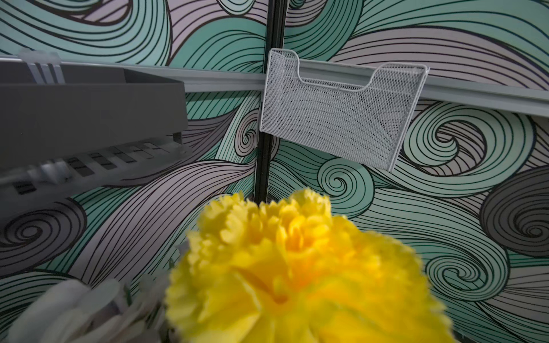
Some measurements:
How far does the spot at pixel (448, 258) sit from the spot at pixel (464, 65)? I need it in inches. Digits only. 13.8
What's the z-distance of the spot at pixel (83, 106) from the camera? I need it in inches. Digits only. 4.2
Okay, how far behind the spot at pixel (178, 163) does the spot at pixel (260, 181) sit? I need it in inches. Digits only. 10.0
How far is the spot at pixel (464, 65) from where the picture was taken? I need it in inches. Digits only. 11.9
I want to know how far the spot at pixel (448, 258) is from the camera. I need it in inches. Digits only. 16.1
